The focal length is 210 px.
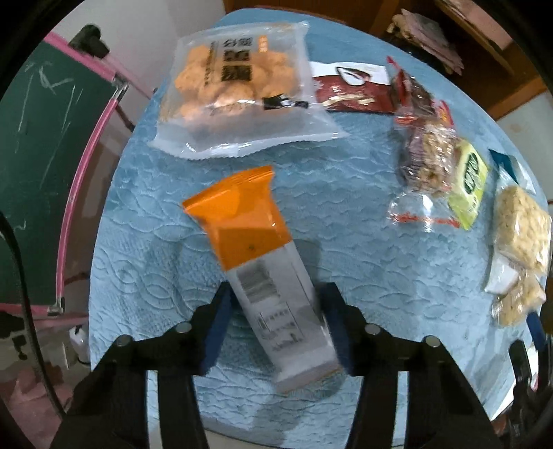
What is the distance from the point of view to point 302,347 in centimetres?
10.0

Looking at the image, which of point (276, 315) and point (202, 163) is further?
point (202, 163)

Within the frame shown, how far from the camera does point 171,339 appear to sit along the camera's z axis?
6.9 centimetres

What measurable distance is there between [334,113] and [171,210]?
0.125 metres

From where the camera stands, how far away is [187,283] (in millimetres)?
118

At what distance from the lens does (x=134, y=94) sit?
0.573 meters

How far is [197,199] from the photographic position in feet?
0.328

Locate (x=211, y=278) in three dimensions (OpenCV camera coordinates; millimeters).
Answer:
(-36, 26, 118)

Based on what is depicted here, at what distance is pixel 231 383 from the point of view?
113 mm

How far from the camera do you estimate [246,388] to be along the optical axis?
11.3cm

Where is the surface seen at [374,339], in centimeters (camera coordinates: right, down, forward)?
(3.8, 4.0, 6.7)

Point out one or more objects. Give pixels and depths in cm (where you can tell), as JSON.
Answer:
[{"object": "blue tablecloth", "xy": [363, 249], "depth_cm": 12.0}, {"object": "green packet", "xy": [470, 183]}, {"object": "green chalkboard", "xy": [38, 166]}, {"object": "dark red packet", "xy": [349, 92], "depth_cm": 11.8}]

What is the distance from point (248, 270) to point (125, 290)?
94mm

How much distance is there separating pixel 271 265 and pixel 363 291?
62mm

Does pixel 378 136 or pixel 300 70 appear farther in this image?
pixel 378 136

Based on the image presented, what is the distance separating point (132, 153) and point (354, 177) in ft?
0.511

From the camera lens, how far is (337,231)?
4.73 inches
